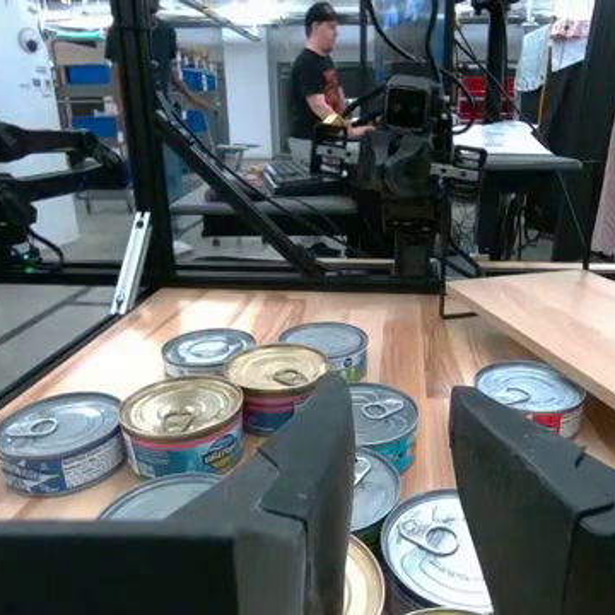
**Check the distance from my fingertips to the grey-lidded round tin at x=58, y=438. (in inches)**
13.5

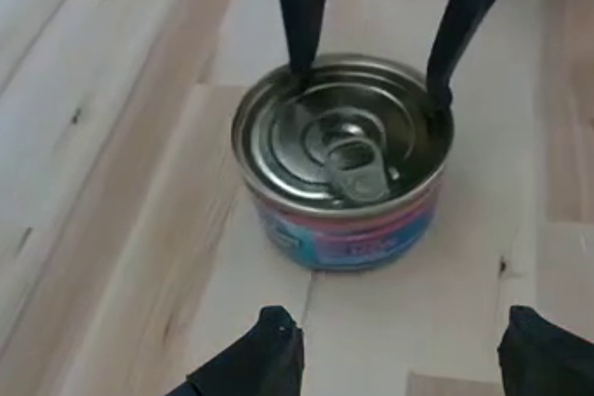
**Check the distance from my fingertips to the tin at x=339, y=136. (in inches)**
5.1

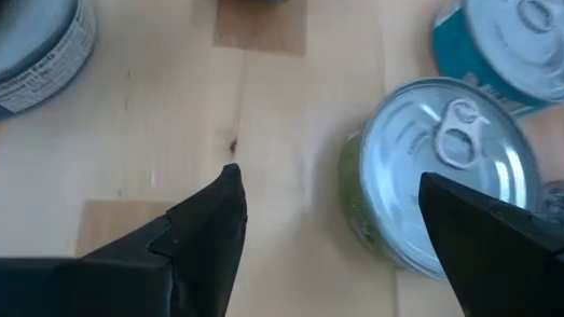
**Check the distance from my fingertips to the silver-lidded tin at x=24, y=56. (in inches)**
4.5

